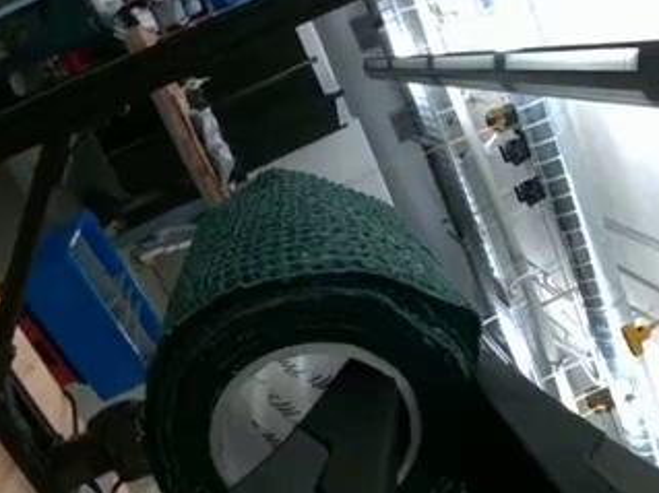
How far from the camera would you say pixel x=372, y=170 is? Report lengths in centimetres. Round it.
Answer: 509
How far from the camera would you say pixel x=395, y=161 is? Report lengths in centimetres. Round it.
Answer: 528
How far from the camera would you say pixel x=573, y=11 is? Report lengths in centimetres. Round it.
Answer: 364
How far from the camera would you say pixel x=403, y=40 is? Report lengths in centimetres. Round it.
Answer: 497
